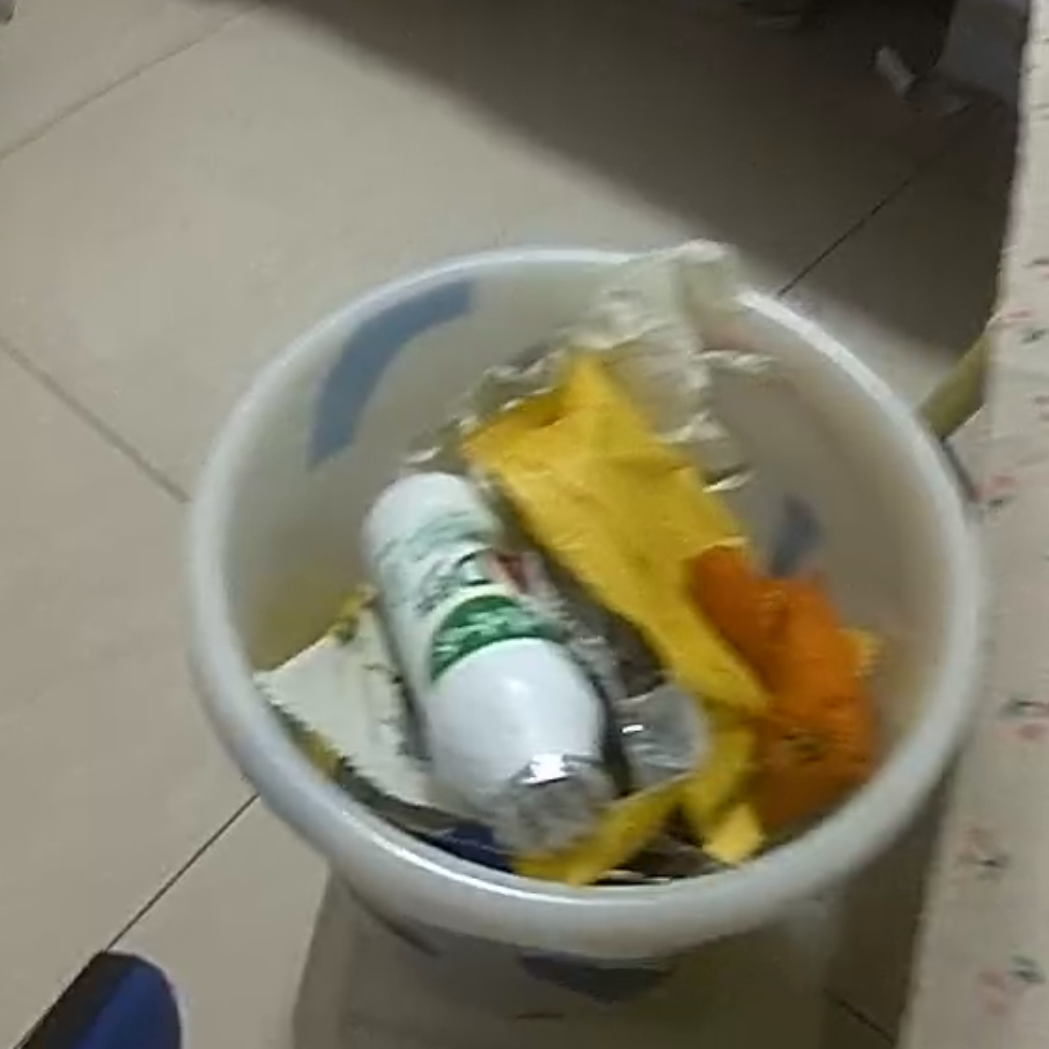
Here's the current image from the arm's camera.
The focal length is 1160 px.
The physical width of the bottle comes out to 0.035 m.
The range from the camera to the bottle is 0.242 m.
